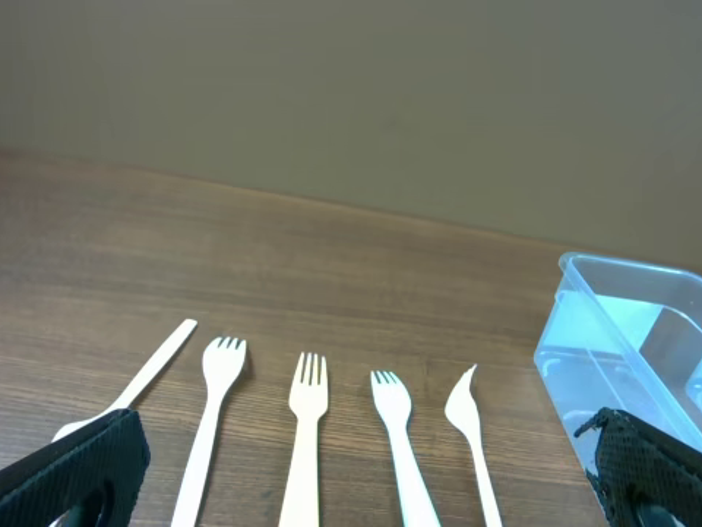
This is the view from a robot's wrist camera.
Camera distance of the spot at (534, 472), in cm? 30.5 cm.
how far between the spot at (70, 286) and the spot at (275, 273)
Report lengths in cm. 16.8 cm.
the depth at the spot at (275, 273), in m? 0.458 m.
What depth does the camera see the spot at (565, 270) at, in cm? 35.9 cm.
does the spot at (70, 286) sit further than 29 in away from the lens No.
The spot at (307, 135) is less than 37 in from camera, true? Yes.
